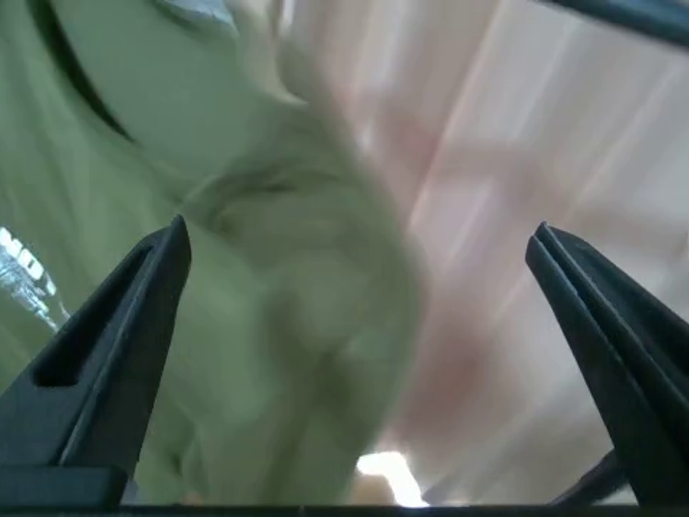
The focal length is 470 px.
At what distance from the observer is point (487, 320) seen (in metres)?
0.739

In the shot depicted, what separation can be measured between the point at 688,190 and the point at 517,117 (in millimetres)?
194

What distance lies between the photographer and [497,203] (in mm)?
621

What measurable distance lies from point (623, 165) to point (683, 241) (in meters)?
0.114

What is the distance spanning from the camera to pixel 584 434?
0.783 m

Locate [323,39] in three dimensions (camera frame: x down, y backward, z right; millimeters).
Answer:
(-283, -599, -26)

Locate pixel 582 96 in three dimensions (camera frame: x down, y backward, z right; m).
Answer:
(-0.173, -0.501, 0.254)

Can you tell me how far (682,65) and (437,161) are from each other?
0.273 meters

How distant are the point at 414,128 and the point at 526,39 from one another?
0.168 metres

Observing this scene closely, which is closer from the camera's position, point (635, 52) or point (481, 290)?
point (635, 52)

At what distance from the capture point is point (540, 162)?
0.563m

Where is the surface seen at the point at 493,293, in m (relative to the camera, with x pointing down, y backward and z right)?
(0.053, -0.705, 0.224)

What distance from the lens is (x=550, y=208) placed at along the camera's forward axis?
0.588 m

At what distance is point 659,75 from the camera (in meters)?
0.461

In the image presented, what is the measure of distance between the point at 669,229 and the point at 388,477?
2.823 ft

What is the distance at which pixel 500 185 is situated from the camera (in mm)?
606

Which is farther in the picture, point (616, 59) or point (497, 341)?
point (497, 341)

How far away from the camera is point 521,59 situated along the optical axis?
50.7 centimetres

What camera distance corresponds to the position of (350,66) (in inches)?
23.81

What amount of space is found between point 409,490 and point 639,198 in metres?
0.865
